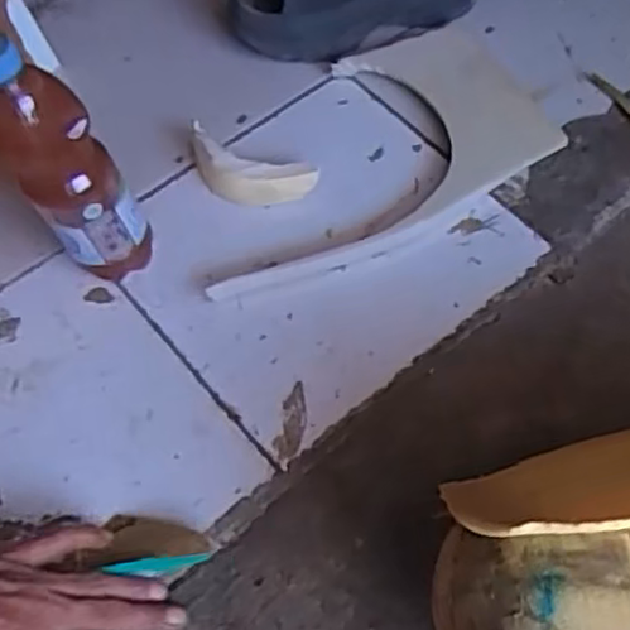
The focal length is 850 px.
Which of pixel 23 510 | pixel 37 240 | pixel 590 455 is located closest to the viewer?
pixel 590 455

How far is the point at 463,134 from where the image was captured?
2.507 ft

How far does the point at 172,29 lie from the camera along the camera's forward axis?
34.34 inches

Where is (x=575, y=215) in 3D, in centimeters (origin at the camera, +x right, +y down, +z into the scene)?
(23.1, -8.9, 72.6)

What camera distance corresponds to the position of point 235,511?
63.7 cm

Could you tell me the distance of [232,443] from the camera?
660 millimetres

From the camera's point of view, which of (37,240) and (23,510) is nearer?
(23,510)

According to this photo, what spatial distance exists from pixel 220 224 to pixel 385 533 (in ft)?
1.016

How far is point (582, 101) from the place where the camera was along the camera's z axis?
2.574 ft

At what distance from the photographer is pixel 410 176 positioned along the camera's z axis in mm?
755

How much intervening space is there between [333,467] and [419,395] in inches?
3.39

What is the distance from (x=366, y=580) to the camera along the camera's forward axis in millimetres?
604

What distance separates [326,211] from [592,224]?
23.6 cm

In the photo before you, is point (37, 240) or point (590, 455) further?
point (37, 240)

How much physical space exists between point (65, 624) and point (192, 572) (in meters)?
0.093

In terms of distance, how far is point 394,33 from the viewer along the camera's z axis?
845 mm

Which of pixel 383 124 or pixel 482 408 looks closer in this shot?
pixel 482 408

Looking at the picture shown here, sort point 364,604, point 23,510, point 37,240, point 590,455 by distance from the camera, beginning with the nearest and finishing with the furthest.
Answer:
1. point 590,455
2. point 364,604
3. point 23,510
4. point 37,240

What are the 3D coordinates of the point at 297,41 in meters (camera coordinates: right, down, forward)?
(-0.014, -0.261, 0.820)

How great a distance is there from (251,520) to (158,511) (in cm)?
6.6

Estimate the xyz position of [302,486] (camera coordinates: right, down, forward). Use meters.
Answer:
(-0.007, 0.129, 0.650)

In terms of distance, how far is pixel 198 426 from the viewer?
67.1cm

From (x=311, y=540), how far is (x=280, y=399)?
11.0cm
